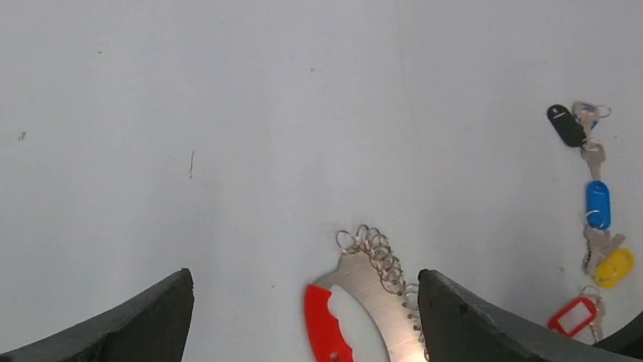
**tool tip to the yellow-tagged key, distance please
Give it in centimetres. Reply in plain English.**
It's 36.0 cm.

